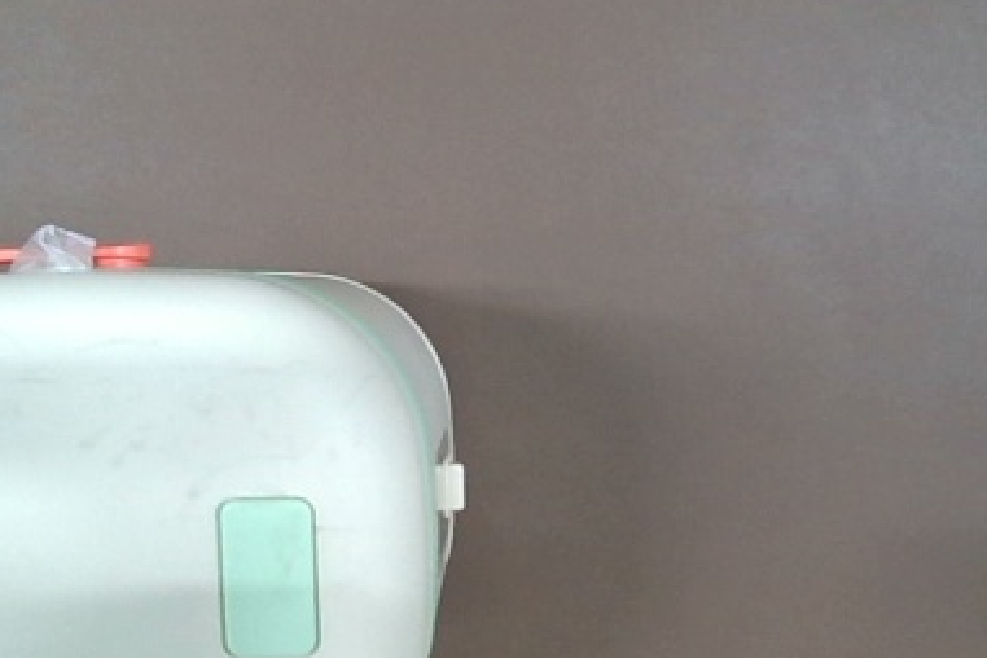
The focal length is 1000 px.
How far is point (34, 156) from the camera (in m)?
0.435
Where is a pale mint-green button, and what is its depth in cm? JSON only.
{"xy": [268, 534], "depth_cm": 26.6}
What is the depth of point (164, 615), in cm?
26.8
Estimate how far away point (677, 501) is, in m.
0.453
